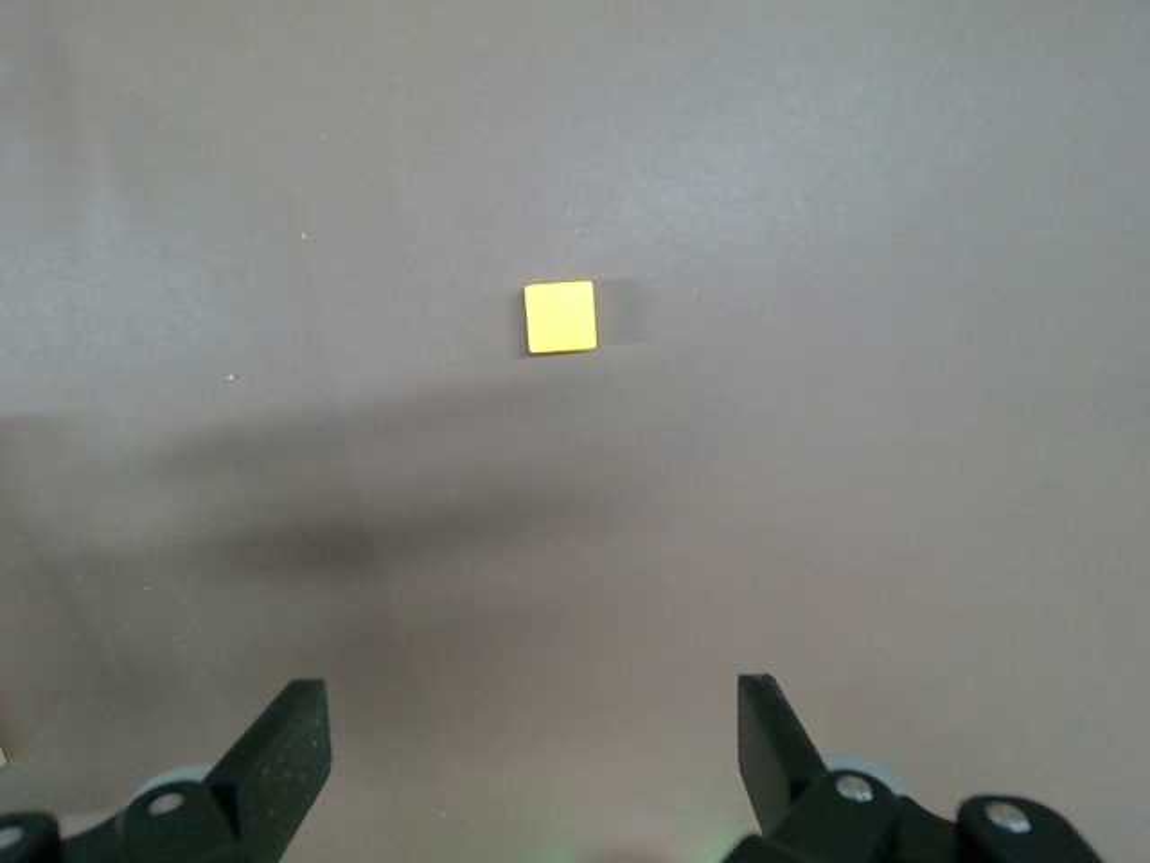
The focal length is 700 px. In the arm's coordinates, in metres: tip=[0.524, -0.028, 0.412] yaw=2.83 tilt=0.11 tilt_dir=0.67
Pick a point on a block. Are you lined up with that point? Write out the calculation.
Block: pixel (559, 317)
Spot straight below the gripper: (593, 399)
Offset right in the image ≈ -0.024 m
Offset up in the image ≈ 0.069 m
Image right, in the arm's axes = (cos(yaw), sin(yaw)) = (cos(2.83), sin(2.83)) = (-0.952, 0.307)
Image up, in the arm's axes = (-sin(yaw), cos(yaw)) = (-0.307, -0.952)
Move = offset right · image right + offset up · image up = -0.024 · (-0.952, 0.307) + 0.069 · (-0.307, -0.952) = (0.002, -0.073) m
New position = tip + move = (0.524, -0.028) + (0.002, -0.073) = (0.526, -0.101) m
Length of the move = √(0.002² + (-0.073)²) = 0.073 m
Lined up (within 0.02 m)? 0.073 ≥ 0.02, so no
